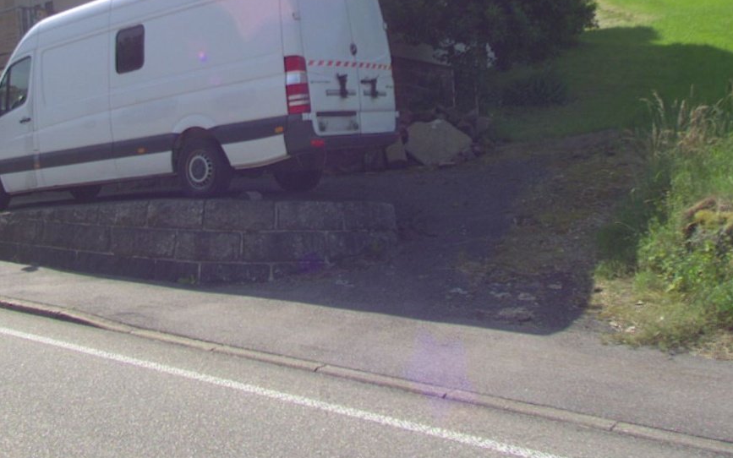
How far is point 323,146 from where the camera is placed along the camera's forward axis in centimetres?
856

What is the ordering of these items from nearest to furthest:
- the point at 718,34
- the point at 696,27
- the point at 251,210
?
1. the point at 251,210
2. the point at 718,34
3. the point at 696,27

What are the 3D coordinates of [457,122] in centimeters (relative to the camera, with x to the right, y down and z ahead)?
(133, -155, 1278)

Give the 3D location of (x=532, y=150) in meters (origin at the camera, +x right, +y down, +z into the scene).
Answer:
(2.30, -1.09, 12.32)

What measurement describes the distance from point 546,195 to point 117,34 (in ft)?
17.8

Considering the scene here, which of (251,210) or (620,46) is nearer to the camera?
(251,210)

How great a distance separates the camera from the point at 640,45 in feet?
72.3

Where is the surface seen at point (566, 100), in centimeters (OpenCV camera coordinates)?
(353, -227, 1563)

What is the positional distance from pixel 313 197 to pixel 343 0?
2.37m

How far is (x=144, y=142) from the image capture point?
962 cm

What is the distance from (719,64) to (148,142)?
11893 mm

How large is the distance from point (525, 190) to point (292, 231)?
3128mm

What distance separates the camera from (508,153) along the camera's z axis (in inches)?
481

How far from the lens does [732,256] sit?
6701 mm

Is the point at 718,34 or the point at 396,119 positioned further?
the point at 718,34

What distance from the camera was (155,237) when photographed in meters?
9.07

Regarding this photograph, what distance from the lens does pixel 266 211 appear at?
8.70 meters

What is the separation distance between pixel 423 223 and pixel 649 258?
264 cm

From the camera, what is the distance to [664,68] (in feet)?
59.7

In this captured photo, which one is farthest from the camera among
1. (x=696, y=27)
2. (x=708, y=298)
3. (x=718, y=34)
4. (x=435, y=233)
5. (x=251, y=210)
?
(x=696, y=27)

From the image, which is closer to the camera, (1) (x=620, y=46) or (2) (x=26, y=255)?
(2) (x=26, y=255)

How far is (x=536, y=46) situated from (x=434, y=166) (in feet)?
15.6

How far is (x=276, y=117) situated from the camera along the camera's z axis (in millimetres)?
8561
